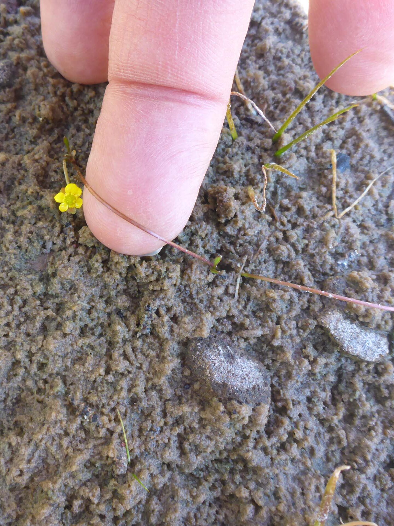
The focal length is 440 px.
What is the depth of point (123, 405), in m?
0.06
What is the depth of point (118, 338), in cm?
6.7
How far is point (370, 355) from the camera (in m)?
0.07
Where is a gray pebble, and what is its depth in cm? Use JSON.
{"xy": [227, 371], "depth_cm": 6.6}
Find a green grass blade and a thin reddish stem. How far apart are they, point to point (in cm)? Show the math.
Green grass blade: pixel (309, 98), depth ~ 7.1 cm
Thin reddish stem: pixel (135, 222), depth ~ 6.5 cm
Offset across the image ~ 3.4 cm
Depth offset = 7.1 - 6.5 = 0.6 cm
Straight-line distance = sqrt(offset across the image**2 + depth offset**2) = sqrt(3.4**2 + 0.6**2) = 3.5 cm
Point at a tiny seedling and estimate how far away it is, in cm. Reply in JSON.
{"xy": [129, 453], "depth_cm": 6.2}
